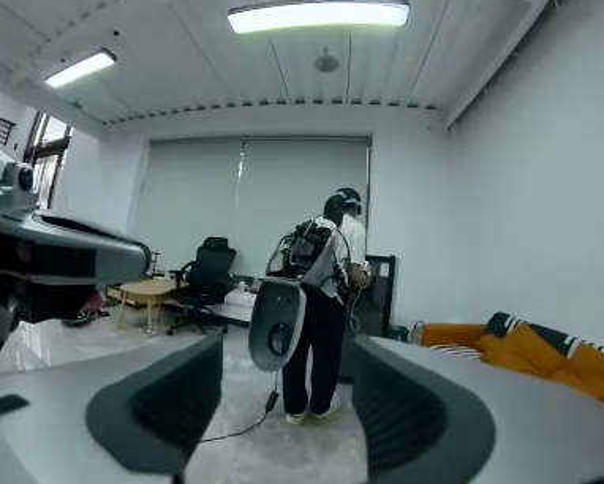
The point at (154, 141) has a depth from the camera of 3.52 m.
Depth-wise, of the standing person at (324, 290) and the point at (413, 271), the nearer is the standing person at (324, 290).
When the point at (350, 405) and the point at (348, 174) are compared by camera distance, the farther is the point at (348, 174).
